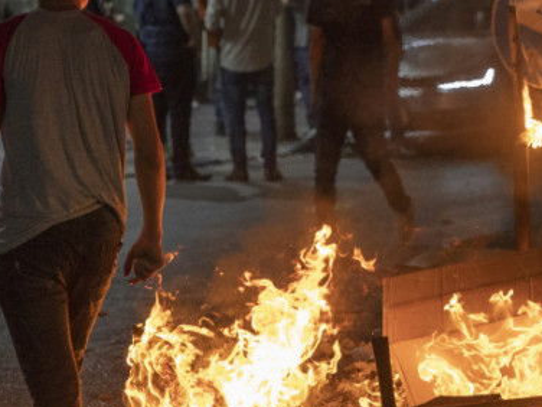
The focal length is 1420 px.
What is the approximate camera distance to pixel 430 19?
13.8m

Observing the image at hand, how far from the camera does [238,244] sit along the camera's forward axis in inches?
367

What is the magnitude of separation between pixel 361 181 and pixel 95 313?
7801 millimetres

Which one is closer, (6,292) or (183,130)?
(6,292)

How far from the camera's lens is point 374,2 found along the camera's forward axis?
855 centimetres

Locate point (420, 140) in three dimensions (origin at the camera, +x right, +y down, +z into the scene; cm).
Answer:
(140, -59, 1327)

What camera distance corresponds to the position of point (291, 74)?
14.7 m

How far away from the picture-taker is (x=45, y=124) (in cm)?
401

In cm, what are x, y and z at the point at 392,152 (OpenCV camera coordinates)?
(119, -50, 1382)

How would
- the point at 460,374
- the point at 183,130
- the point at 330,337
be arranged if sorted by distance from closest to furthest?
1. the point at 460,374
2. the point at 330,337
3. the point at 183,130

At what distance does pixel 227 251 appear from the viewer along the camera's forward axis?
9.09 m

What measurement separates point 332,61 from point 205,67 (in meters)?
10.3

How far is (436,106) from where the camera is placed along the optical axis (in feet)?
42.4

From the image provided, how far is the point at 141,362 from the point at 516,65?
2.21m

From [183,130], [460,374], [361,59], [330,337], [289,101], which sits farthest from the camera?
[289,101]

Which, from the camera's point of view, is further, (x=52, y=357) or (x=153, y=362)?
(x=153, y=362)

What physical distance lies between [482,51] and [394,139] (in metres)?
1.31

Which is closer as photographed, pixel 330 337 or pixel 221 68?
pixel 330 337

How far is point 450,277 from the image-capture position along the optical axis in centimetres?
528

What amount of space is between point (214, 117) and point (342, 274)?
9.06 meters

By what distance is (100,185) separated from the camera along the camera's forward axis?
4.08 meters

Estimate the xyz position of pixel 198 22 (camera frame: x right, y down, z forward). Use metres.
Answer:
(-0.63, -1.58, 12.39)

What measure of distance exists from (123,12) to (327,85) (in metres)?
10.1
